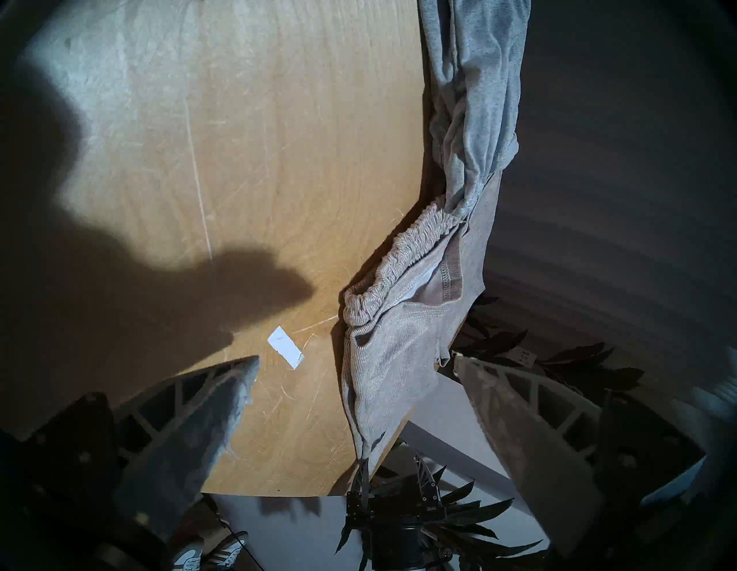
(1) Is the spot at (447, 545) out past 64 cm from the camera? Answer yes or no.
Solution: Yes
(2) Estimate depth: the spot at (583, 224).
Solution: 92.6 cm
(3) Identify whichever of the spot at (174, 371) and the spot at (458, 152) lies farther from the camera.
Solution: The spot at (458, 152)
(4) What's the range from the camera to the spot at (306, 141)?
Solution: 12.4 cm
